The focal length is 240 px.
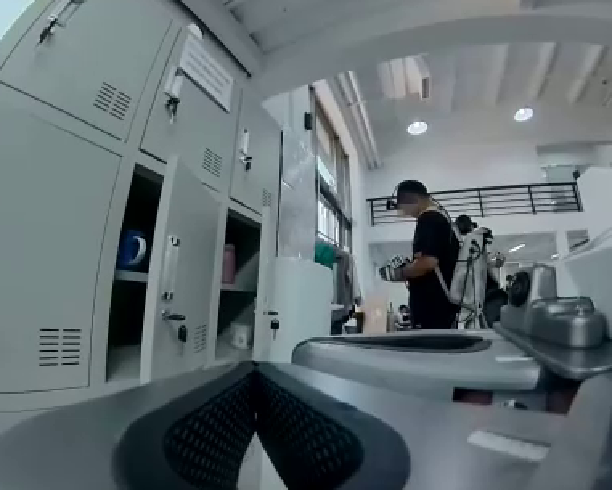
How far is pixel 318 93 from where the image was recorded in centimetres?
428.3

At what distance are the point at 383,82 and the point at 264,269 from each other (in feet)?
18.459

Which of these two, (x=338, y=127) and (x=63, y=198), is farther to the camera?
(x=338, y=127)

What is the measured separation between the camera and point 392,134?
6296 millimetres

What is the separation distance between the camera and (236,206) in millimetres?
693

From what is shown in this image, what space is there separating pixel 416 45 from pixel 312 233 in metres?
1.473

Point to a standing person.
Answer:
(432,261)

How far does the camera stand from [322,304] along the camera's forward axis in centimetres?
119.0

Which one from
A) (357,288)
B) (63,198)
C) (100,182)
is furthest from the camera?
(357,288)

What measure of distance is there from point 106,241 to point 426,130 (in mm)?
7334

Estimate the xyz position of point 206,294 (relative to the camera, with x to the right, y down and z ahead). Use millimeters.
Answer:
(-237, 122, 542)

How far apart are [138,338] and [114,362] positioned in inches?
9.64

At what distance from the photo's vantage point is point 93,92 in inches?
11.55

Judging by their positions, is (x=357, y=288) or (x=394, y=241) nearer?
(x=357, y=288)

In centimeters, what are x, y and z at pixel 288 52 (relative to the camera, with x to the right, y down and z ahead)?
(-7.6, -148.1, 158.8)

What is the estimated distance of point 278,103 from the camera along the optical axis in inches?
83.21

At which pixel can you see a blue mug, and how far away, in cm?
[132,251], 42.6 cm

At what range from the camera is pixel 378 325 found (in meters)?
4.696

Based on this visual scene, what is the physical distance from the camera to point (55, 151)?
241 mm
